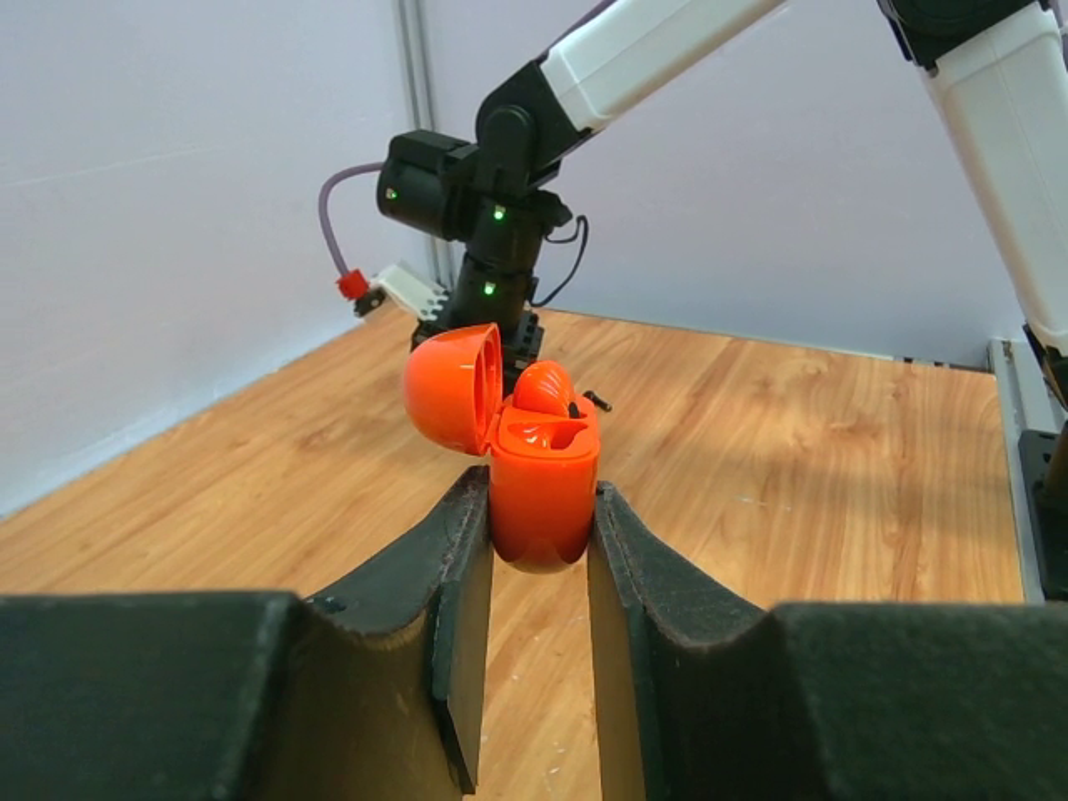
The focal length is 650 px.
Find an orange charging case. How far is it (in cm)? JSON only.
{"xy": [543, 449], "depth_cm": 11.6}
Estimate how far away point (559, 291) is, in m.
0.89
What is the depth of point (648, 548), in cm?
9.8
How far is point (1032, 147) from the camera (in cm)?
34.1
